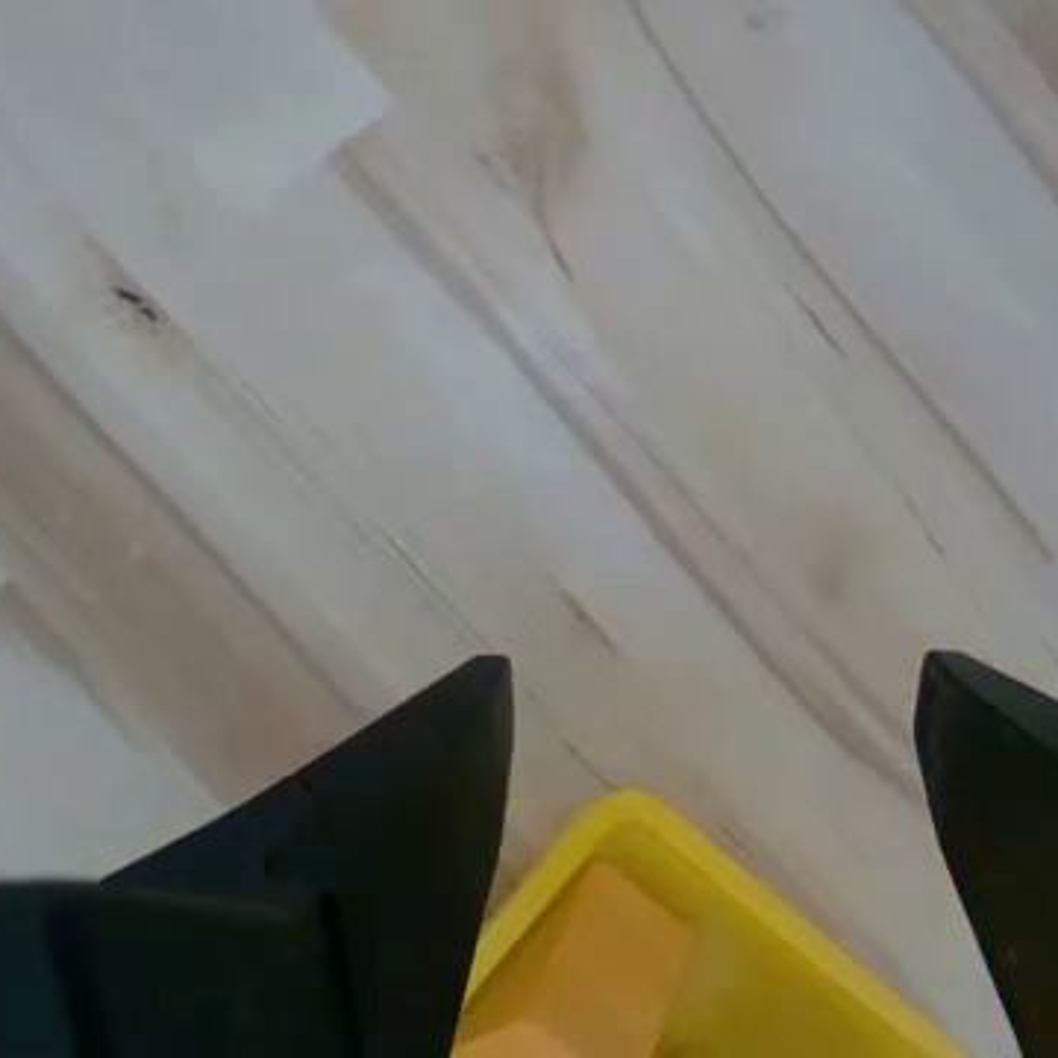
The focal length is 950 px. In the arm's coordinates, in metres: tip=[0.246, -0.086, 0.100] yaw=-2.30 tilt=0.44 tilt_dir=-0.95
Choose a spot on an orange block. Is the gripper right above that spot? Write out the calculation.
Orange block: pixel (580, 988)
Going straight down, the gripper lands at: (629, 651)
Error right in the image ≈ -0.012 m
Error up in the image ≈ -0.068 m
Image right, in the arm's axes = (cos(yaw), sin(yaw)) = (cos(-2.30), sin(-2.30)) = (-0.666, -0.746)
Image up, in the arm's axes = (-sin(yaw), cos(yaw)) = (0.746, -0.666)
Move = error right * image right + error up * image up = -0.012 * (-0.666, -0.746) + (-0.068) * (0.746, -0.666) = (-0.043, 0.054) m
Target = tip + move = (0.246, -0.086) + (-0.043, 0.054) = (0.203, -0.032) m
Distance to move = sqrt((-0.043)^2 + 0.054^2) = 0.069 m
Lined up (within 0.02 m)? 0.069 >= 0.02, so no
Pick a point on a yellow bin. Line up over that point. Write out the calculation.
Yellow bin: pixel (777, 997)
Going straight down, the gripper lands at: (629, 651)
Error right in the image ≈ 0.035 m
Error up in the image ≈ -0.079 m
Image right, in the arm's axes = (cos(yaw), sin(yaw)) = (cos(-2.30), sin(-2.30)) = (-0.666, -0.746)
Image up, in the arm's axes = (-sin(yaw), cos(yaw)) = (0.746, -0.666)
Move = error right * image right + error up * image up = 0.035 * (-0.666, -0.746) + (-0.079) * (0.746, -0.666) = (-0.082, 0.027) m
Target = tip + move = (0.246, -0.086) + (-0.082, 0.027) = (0.164, -0.059) m
Distance to move = sqrt((-0.082)^2 + 0.027^2) = 0.086 m
Already lined up (within 0.02 m)? 0.086 >= 0.02, so no
